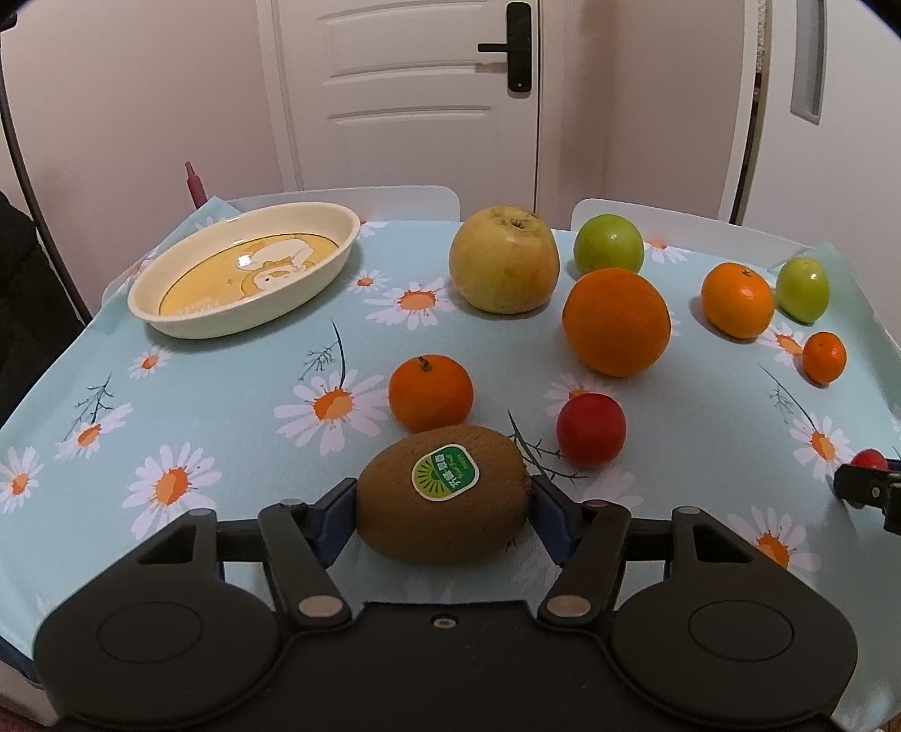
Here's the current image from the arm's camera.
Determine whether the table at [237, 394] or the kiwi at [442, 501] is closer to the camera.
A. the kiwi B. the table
A. the kiwi
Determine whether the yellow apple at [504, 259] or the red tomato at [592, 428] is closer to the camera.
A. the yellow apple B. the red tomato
B. the red tomato
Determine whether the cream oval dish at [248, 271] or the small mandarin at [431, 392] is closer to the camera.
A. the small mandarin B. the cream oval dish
A. the small mandarin
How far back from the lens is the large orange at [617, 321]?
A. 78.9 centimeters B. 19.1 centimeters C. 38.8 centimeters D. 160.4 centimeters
B. 19.1 centimeters
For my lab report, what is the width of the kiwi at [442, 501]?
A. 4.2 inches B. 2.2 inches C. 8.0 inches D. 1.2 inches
B. 2.2 inches
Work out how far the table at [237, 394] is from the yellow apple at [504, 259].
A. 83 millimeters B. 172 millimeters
B. 172 millimeters
